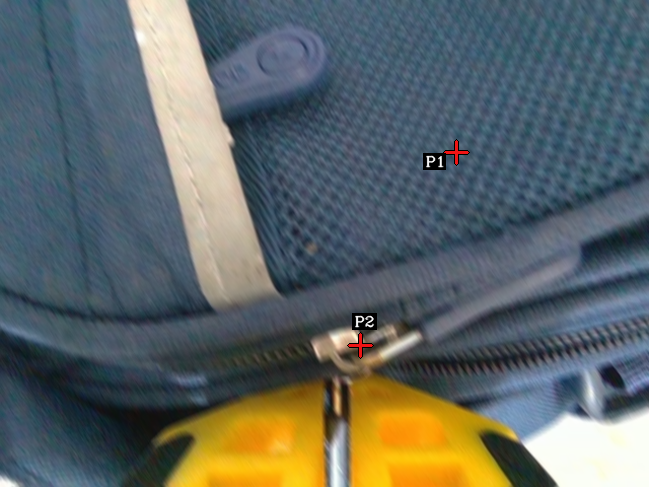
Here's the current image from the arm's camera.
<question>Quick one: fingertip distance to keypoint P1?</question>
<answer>Distance from the claw tips to keypoint P1 is estimated at 60 mm.</answer>
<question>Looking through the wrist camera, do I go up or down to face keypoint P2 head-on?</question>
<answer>Pointing the TCP at keypoint P2 means moving it in the image up.</answer>
